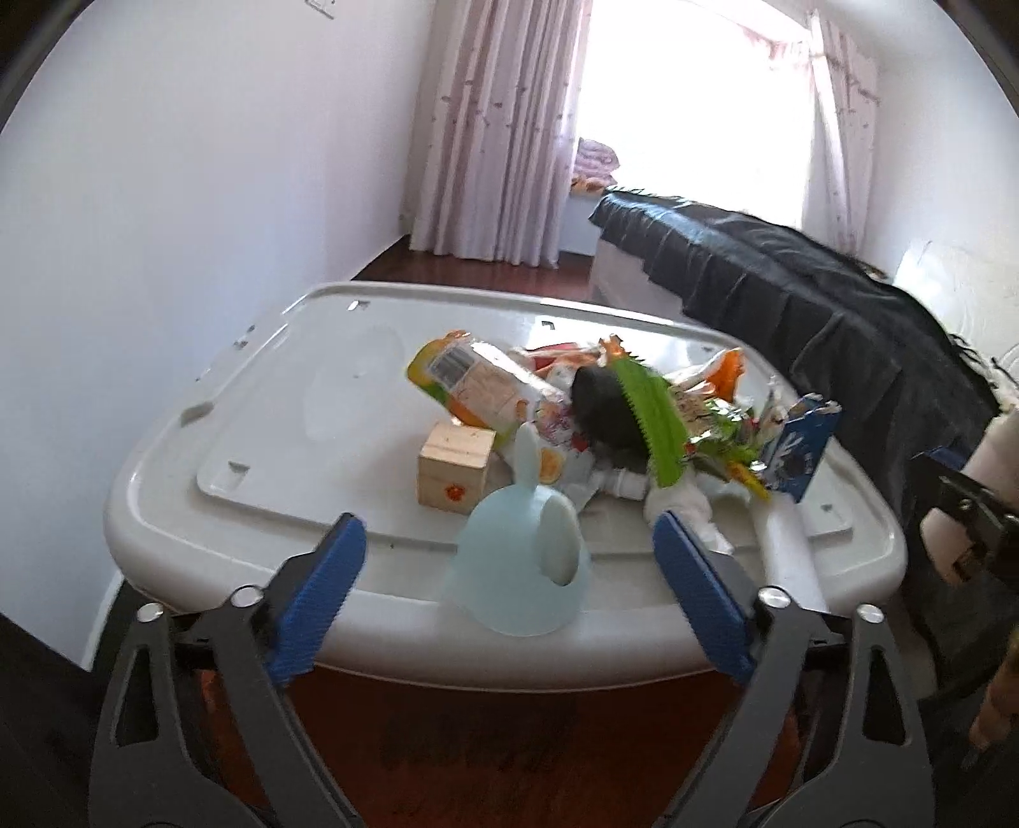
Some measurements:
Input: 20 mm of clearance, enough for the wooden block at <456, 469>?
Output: No
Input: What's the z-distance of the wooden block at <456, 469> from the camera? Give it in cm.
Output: The depth is 19.6 cm.
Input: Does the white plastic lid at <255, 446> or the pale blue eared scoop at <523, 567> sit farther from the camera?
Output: That would be the white plastic lid.
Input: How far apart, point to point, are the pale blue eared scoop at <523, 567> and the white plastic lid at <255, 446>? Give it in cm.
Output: Approximately 19.7 cm.
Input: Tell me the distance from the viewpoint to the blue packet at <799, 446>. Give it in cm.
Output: It's 22.5 cm away.
